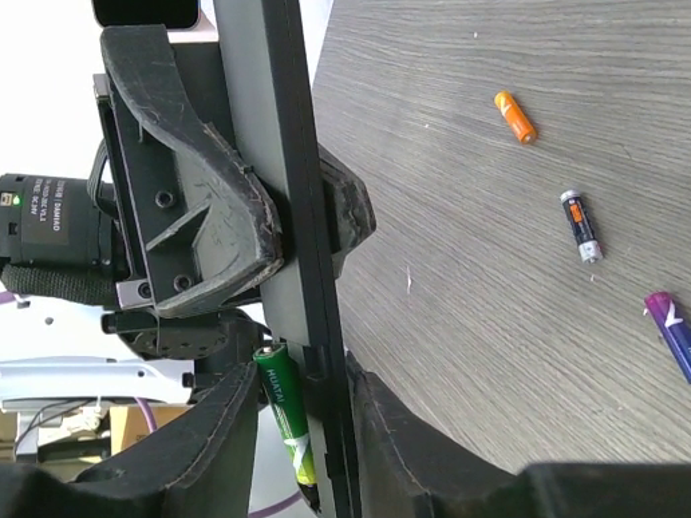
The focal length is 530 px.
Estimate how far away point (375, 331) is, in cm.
47.1
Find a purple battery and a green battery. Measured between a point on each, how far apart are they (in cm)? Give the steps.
Purple battery: at (678, 333), depth: about 22.8 cm
Green battery: at (279, 372), depth: about 14.2 cm
Difference across the image: about 17.0 cm
Depth difference = 22.8 - 14.2 = 8.6 cm
Straight-line distance = sqrt(difference across the image^2 + depth difference^2) = sqrt(17.0^2 + 8.6^2) = 19.1 cm
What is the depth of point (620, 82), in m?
0.270
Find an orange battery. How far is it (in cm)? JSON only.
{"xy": [522, 129], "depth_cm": 31.7}
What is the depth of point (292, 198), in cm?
11.6
